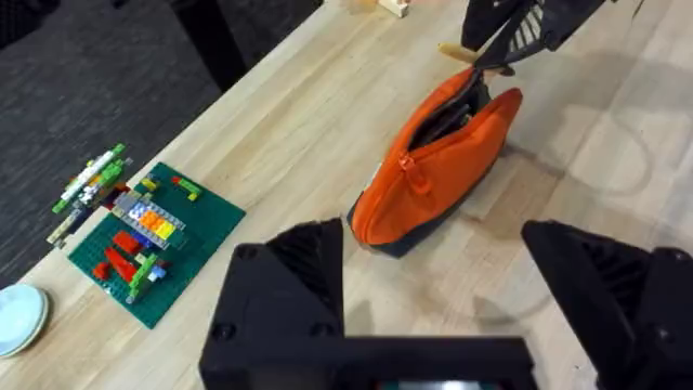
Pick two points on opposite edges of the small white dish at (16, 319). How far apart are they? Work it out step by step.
Real size ≈ 7.4 cm
Edges: (25, 283), (25, 348)
Size in the image = 348 − 283 = 65 px
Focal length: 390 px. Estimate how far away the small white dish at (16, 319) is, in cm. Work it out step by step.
Depth = focal length × real size ÷ size in the image = 390 × 7.4 ÷ 65 = 44.4 cm
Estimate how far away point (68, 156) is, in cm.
183.1
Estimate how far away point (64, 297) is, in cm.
46.1
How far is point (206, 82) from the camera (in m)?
1.959
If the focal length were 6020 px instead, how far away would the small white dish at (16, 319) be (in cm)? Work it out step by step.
Depth = focal length × real size ÷ size in the image = 6020 × 7.4 ÷ 65 = 685.4 cm
